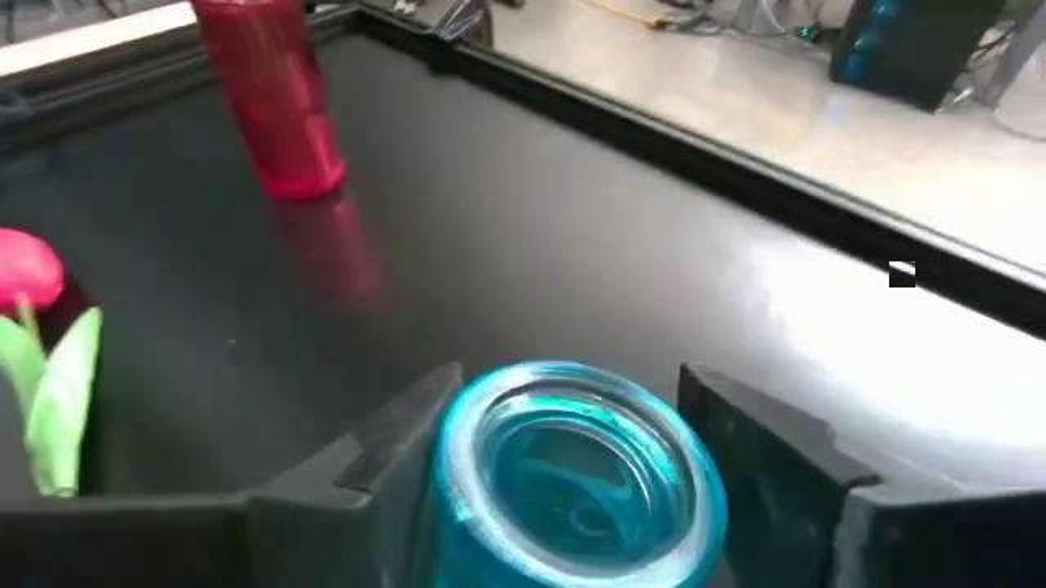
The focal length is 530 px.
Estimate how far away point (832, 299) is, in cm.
29.0
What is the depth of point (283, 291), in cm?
28.4
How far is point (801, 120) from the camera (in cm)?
224.5
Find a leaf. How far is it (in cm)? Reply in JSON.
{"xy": [56, 423], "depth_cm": 20.8}
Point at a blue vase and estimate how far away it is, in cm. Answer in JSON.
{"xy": [579, 497], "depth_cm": 8.9}
